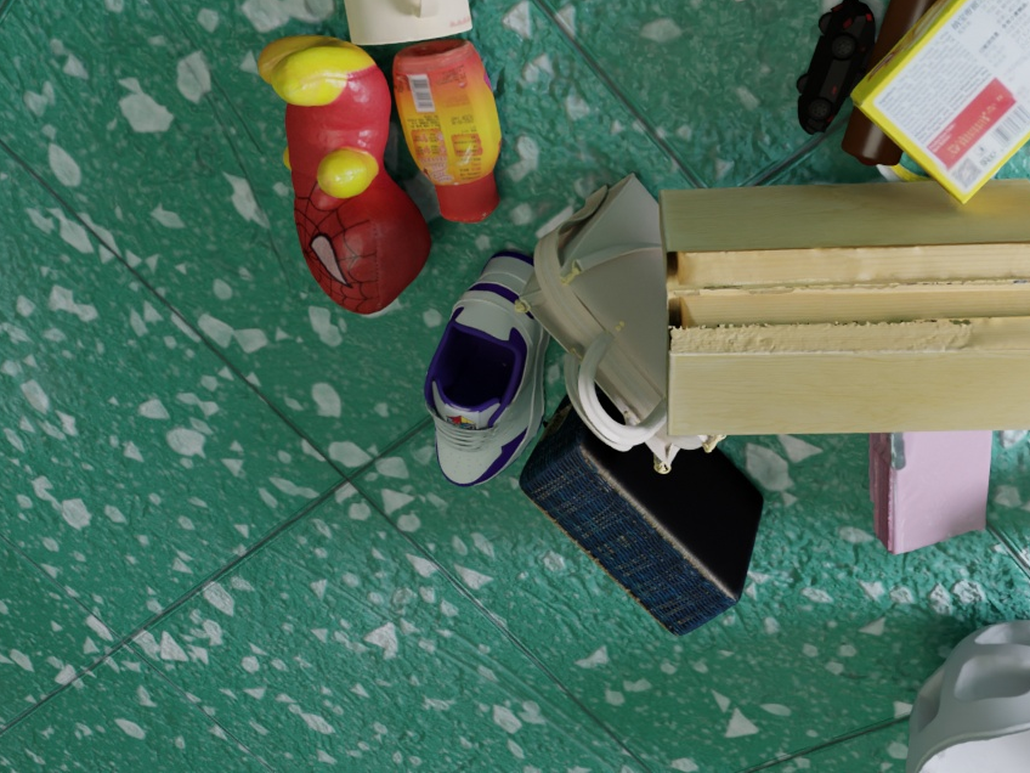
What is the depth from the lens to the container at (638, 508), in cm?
90.1
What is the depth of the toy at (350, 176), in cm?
84.9
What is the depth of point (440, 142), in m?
0.815
